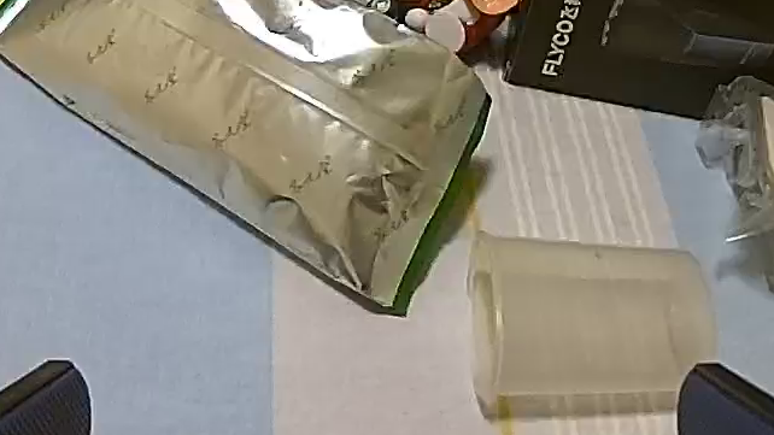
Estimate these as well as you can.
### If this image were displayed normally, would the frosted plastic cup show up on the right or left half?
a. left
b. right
b. right

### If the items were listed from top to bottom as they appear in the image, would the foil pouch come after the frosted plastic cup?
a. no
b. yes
a. no

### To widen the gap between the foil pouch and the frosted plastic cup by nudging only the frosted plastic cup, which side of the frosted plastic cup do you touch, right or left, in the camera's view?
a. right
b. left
b. left

